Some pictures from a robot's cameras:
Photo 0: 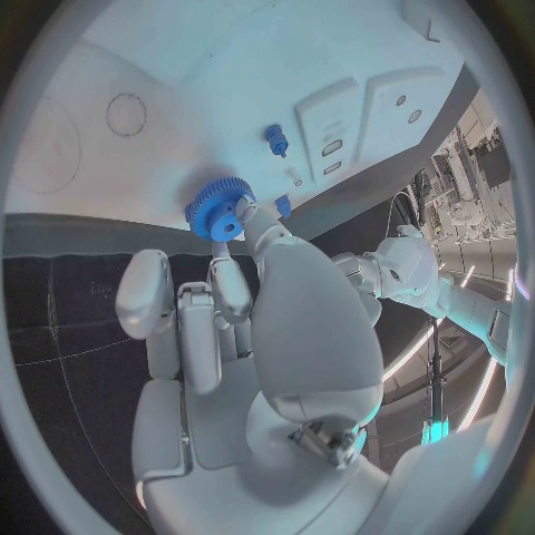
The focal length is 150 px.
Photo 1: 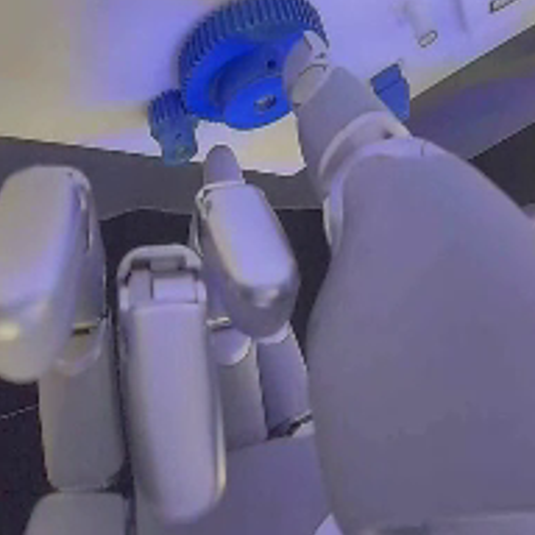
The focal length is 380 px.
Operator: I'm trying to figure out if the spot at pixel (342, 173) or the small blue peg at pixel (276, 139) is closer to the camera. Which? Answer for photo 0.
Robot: Between the spot at pixel (342, 173) and the small blue peg at pixel (276, 139), the one more in the foreground is the small blue peg at pixel (276, 139).
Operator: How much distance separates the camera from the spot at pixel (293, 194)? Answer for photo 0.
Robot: The spot at pixel (293, 194) is at a depth of 209 millimetres.
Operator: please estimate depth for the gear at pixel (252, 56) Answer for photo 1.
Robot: Measured from the camera, the gear at pixel (252, 56) is 124 millimetres away.
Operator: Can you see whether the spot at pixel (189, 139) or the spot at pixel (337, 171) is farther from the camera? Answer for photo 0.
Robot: When the spot at pixel (189, 139) and the spot at pixel (337, 171) are compared by camera distance, the farther is the spot at pixel (337, 171).
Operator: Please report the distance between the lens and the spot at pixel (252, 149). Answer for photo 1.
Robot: The image puts the spot at pixel (252, 149) at a depth of 237 millimetres.
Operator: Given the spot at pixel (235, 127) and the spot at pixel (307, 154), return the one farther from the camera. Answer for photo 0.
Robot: When the spot at pixel (235, 127) and the spot at pixel (307, 154) are compared by camera distance, the farther is the spot at pixel (307, 154).
